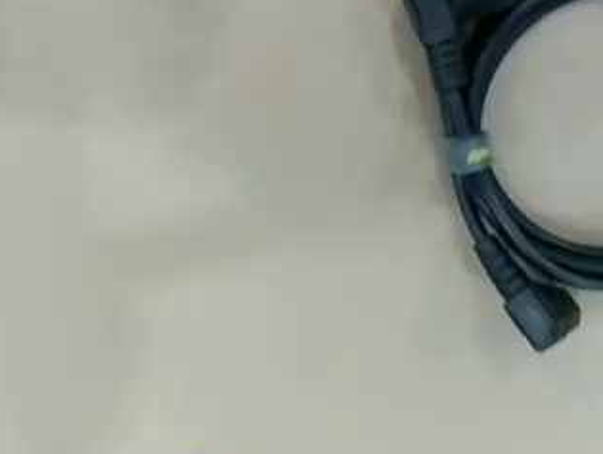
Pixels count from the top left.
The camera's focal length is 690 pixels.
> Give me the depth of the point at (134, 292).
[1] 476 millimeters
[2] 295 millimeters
[2] 295 millimeters
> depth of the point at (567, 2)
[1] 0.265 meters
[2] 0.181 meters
[1] 0.265 meters
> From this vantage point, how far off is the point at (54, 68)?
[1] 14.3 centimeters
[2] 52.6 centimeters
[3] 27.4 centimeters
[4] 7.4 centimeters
[3] 27.4 centimeters
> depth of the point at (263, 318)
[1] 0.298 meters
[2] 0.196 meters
[1] 0.298 meters
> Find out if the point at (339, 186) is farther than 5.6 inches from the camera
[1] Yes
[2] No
[1] Yes
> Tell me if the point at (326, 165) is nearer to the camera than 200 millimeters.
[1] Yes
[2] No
[2] No
